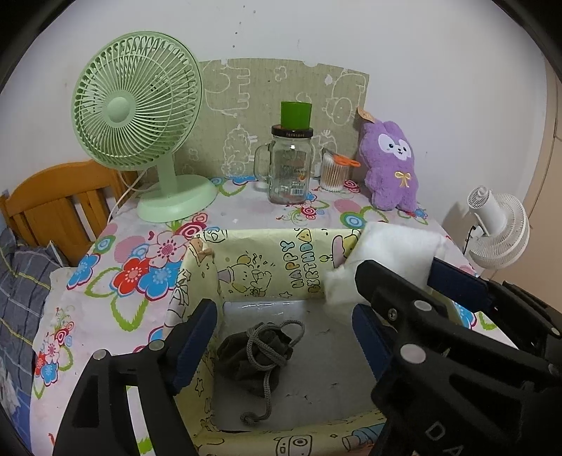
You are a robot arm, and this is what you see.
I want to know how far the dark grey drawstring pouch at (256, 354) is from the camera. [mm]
145 millimeters
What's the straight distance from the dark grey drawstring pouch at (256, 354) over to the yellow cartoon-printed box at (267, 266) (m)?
0.075 meters
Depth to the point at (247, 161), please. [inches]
18.7 inches
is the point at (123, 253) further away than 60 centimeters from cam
no
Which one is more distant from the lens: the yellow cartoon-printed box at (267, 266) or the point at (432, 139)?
the point at (432, 139)
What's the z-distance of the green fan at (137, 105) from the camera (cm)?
17.7 centimeters
